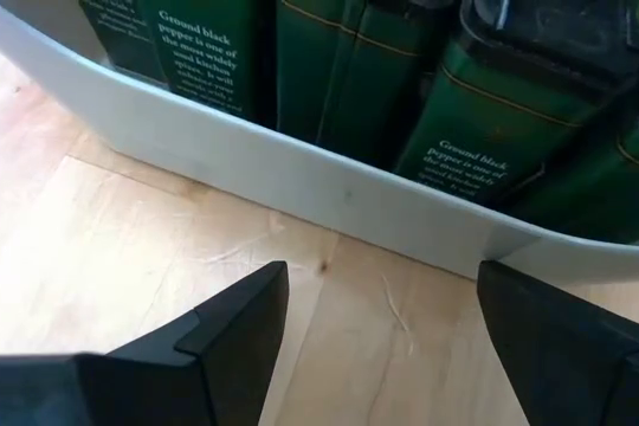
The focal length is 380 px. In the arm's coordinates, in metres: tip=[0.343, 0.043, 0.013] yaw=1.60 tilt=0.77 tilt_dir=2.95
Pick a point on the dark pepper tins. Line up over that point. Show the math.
Dark pepper tins: pixel (520, 130)
Spot straight below the gripper: (365, 295)
Error right in the picture ~ 0.015 m
Error up in the picture ~ 0.021 m
Picture right, in the arm's axes = (cos(yaw), sin(yaw)) = (cos(1.60), sin(1.60)) = (-0.029, 1.000)
Picture up, in the arm's axes = (-sin(yaw), cos(yaw)) = (-1.000, -0.029)
Move = error right * picture right + error up * picture up = 0.015 * (-0.029, 1.000) + 0.021 * (-1.000, -0.029) = (-0.021, 0.014) m
Goal = tip + move = (0.343, 0.043) + (-0.021, 0.014) = (0.322, 0.057) m
Distance to move = sqrt((-0.021)**2 + 0.014**2) = 0.025 m
Lined up already (within 0.02 m)? 0.025 >= 0.02, so no
